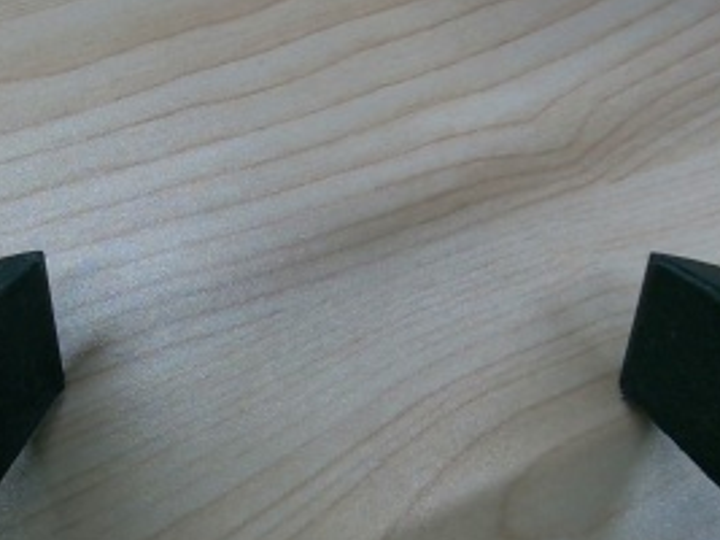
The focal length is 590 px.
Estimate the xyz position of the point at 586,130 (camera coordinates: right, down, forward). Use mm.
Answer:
(45, -28, 122)

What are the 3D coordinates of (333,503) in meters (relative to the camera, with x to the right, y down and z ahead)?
(-0.004, 0.035, 0.088)

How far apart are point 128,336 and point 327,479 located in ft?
0.131

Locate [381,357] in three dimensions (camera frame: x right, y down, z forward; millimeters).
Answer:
(3, 14, 98)

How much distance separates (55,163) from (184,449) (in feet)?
0.198

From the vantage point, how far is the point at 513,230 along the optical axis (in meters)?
0.111

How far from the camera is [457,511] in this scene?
8.9 centimetres

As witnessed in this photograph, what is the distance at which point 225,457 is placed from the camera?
88 millimetres

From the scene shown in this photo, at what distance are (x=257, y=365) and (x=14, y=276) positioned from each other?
0.040 m

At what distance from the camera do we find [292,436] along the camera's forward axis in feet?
0.298

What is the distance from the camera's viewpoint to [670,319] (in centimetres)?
8.0

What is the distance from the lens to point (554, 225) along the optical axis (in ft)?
0.368

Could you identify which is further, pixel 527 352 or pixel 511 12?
pixel 511 12

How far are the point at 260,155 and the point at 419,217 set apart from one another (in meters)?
0.033

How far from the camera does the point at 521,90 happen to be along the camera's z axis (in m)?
0.125

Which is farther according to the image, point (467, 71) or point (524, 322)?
point (467, 71)

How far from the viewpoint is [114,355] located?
0.093 meters

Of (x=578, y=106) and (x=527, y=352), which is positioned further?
(x=578, y=106)

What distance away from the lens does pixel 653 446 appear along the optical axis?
97 mm

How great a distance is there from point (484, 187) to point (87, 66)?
84mm
